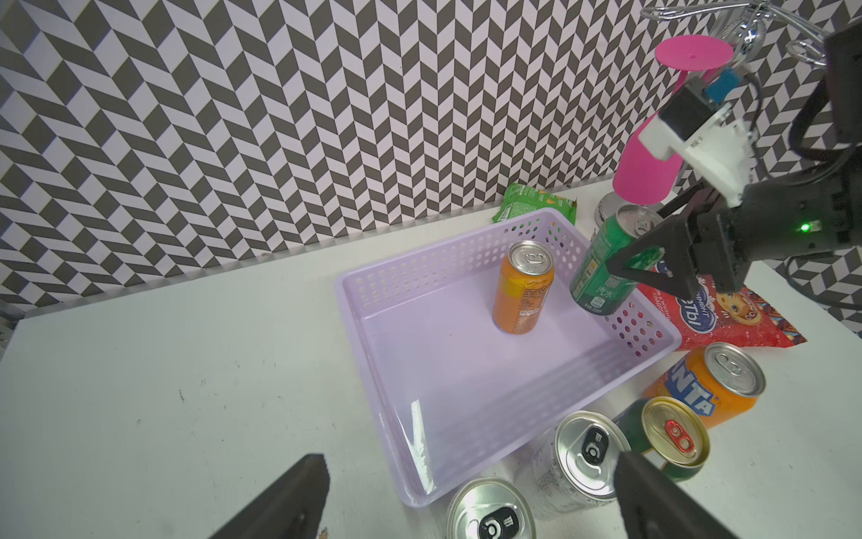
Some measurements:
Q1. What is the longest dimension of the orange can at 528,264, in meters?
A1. Roughly 0.120 m at its longest.

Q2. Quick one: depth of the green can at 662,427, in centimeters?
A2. Looks like 25.9 cm.

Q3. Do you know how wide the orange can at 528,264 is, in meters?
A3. 0.058 m wide.

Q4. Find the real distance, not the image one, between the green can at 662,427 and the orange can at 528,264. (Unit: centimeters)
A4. Straight line: 19.1 cm.

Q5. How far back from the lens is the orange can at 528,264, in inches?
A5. 14.0 in.

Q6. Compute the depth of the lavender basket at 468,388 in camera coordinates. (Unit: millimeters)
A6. Depth: 380 mm.

